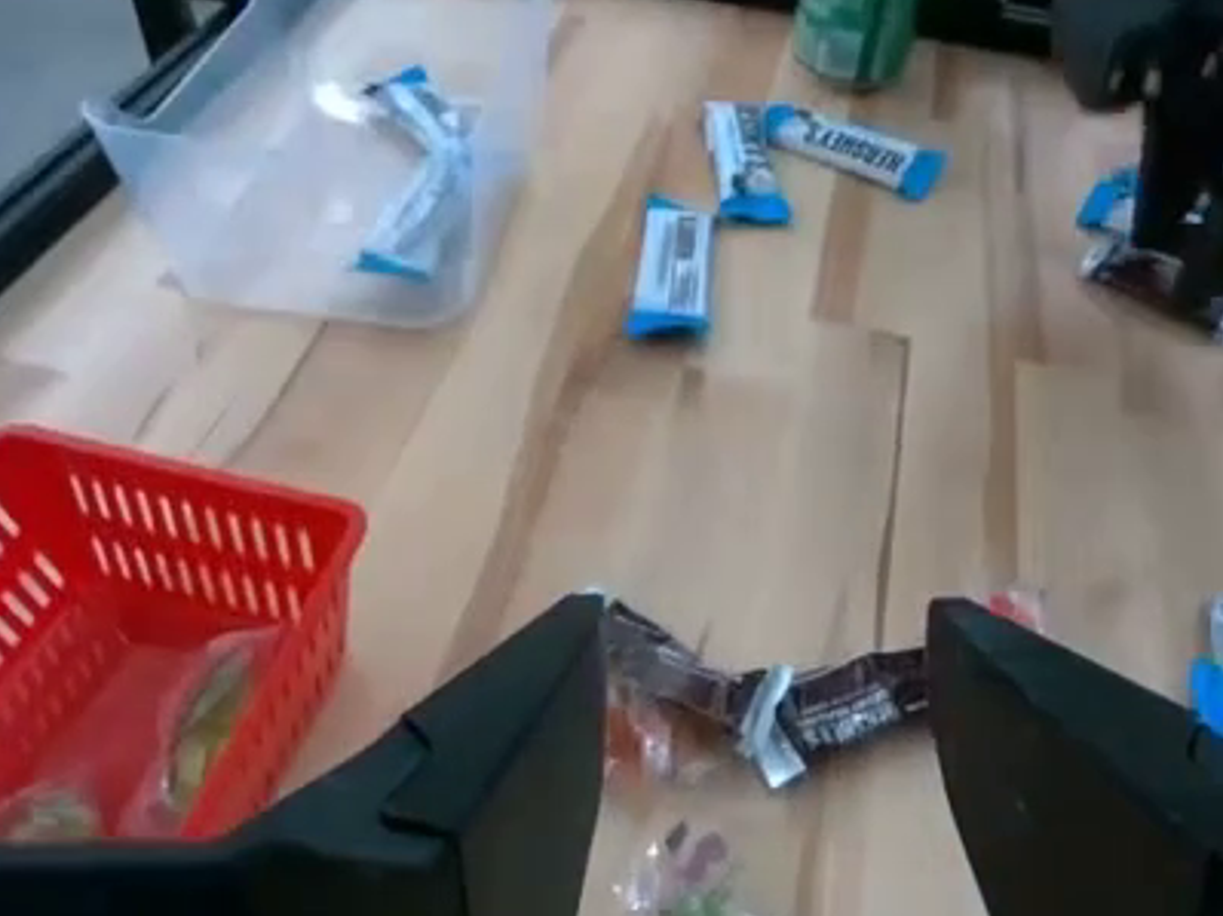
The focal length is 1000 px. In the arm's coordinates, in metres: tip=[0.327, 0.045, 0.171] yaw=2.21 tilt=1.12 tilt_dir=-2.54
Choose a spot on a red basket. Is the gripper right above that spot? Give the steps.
Red basket: at (90, 549)
Spot straight below the gripper: below the image
Gap right in the image ≈ -0.176 m
Gap up in the image ≈ 0.125 m
Image right, in the arm's axes = (cos(yaw), sin(yaw)) = (cos(2.21), sin(2.21)) = (-0.597, 0.803)
Image up, in the arm's axes = (-sin(yaw), cos(yaw)) = (-0.803, -0.597)
Move = gap right · image right + gap up · image up = -0.176 · (-0.597, 0.803) + 0.125 · (-0.803, -0.597) = (0.005, -0.216) m
New position = tip + move = (0.327, 0.045) + (0.005, -0.216) = (0.332, -0.171) m
Length of the move = √(0.005² + (-0.216)²) = 0.216 m
Lined up (within 0.02 m)? 0.216 ≥ 0.02, so no
